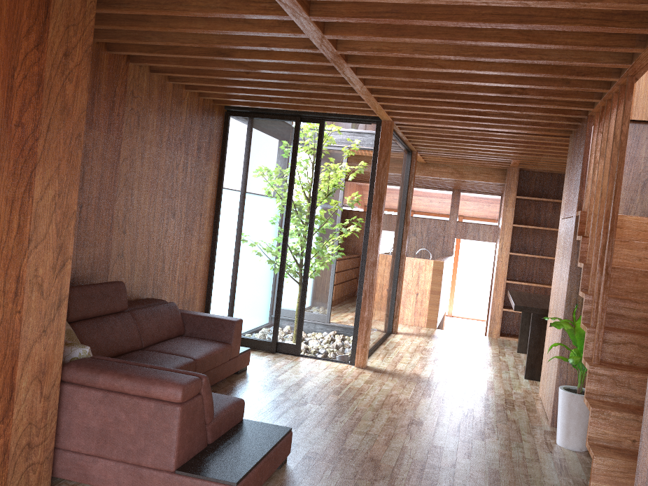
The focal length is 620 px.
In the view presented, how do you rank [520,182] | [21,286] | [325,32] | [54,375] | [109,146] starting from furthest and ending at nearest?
1. [520,182]
2. [109,146]
3. [325,32]
4. [54,375]
5. [21,286]

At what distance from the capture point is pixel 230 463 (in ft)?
9.36

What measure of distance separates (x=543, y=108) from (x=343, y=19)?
221 cm

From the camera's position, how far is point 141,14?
128 inches

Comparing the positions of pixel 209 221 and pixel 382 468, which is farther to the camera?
pixel 209 221

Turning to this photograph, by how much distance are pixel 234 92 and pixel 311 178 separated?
3.86 feet

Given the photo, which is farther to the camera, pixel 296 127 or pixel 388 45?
pixel 296 127

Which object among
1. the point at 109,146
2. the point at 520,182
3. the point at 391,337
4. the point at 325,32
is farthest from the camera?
the point at 520,182

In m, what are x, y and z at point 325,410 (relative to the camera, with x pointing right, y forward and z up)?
(0.01, 4.37, -1.18)

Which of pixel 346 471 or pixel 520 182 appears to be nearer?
pixel 346 471

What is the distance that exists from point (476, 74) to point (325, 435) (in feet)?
8.03

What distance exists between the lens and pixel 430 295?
8494 mm

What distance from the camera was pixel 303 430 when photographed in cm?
393

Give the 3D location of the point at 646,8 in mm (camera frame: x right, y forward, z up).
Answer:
(1259, 2373, 915)

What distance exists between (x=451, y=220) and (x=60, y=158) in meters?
8.88

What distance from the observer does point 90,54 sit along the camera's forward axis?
273 centimetres

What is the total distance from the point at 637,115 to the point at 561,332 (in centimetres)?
337

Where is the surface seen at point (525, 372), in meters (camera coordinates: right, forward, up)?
(1.96, 5.98, -1.26)

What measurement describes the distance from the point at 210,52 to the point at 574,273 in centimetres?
298

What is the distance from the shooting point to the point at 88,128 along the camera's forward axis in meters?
4.11

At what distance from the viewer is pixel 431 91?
14.0 ft

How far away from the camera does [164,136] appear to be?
199 inches

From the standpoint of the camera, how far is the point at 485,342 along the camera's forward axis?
7794 mm
